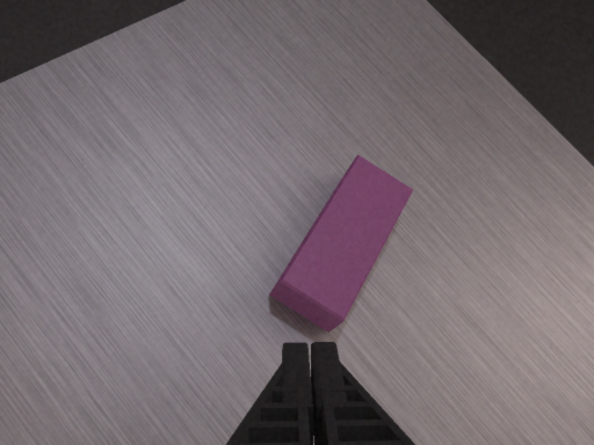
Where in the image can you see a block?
[342, 245]

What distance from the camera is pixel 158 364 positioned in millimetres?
234

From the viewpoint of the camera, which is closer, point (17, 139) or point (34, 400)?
point (34, 400)

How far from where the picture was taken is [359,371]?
254 mm

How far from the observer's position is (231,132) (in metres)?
0.289

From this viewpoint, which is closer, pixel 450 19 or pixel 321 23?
pixel 321 23

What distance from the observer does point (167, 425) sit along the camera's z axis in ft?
0.739

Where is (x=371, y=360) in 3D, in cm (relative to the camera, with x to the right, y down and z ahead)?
(3.5, 6.5, 25.8)

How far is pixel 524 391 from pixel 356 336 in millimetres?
89

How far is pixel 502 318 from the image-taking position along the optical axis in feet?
0.933

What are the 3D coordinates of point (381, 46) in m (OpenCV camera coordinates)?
(0.052, -0.108, 0.340)

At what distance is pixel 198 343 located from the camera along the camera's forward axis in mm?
242

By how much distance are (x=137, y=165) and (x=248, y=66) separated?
88 millimetres

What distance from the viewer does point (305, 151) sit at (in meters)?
0.295

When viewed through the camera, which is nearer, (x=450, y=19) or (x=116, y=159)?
(x=116, y=159)

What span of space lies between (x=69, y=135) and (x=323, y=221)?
0.129 meters

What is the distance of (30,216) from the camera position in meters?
0.246

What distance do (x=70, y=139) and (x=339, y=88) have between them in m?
0.148
